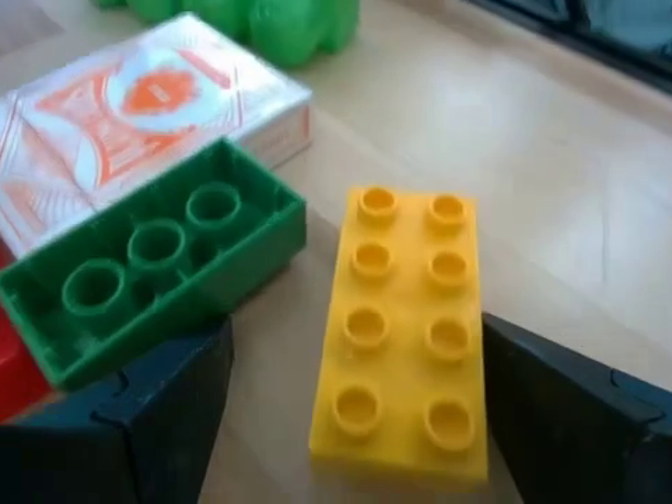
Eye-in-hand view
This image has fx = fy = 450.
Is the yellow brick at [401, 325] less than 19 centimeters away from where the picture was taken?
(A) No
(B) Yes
B
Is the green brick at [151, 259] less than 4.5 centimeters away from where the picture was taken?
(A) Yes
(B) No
B
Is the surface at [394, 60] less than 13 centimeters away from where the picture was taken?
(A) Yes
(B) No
B
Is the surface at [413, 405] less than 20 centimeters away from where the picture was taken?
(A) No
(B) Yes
B
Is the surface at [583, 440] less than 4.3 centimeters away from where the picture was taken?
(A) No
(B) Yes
A
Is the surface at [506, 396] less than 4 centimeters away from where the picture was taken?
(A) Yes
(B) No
B
